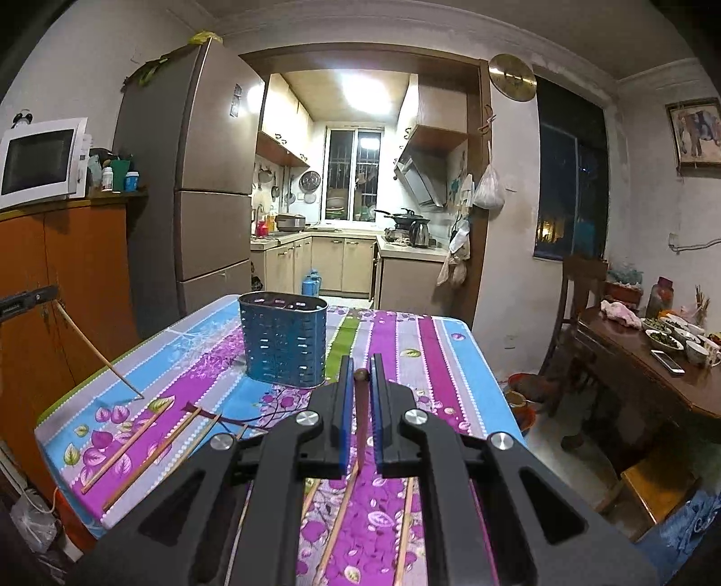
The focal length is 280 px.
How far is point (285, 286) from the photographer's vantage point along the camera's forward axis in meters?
2.38

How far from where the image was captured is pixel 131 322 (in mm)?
852

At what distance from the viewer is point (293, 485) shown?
0.177ft

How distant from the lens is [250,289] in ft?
4.80

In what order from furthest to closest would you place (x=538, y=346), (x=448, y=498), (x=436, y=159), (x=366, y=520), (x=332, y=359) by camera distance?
(x=436, y=159)
(x=538, y=346)
(x=332, y=359)
(x=366, y=520)
(x=448, y=498)

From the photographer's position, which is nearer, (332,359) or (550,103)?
(332,359)

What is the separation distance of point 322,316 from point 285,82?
261.6cm

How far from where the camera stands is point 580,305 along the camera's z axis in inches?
58.15

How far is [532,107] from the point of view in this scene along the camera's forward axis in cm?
119.4

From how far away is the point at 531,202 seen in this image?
1.38m

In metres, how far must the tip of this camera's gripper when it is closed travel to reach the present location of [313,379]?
0.34

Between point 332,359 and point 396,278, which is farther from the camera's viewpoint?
point 396,278

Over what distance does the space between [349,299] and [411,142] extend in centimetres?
198.0

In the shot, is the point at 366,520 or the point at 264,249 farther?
the point at 264,249

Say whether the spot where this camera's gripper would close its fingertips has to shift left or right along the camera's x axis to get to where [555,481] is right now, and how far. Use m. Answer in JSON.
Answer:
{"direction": "right", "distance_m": 0.048}

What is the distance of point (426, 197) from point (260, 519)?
2.70 meters

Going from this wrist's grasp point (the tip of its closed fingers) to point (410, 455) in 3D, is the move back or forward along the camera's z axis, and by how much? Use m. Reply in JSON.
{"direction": "back", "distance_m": 0.061}

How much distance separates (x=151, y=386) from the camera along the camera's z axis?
14.49 inches

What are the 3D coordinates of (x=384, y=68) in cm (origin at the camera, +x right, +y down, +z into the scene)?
(14.6, -154.1, 137.3)

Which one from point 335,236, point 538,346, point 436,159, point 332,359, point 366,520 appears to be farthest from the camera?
point 335,236

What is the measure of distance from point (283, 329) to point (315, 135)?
11.932 feet

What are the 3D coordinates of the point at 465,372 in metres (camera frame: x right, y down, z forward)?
(0.207, 0.148, 0.516)

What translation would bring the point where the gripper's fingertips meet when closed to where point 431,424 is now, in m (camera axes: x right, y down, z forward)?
(0.020, 0.001, -0.054)

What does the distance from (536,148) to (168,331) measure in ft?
6.56

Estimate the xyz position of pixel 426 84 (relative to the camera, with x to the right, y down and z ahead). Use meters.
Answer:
(0.441, -1.464, 1.433)

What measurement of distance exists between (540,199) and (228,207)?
1775 millimetres

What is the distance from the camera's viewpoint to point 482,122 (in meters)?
1.27
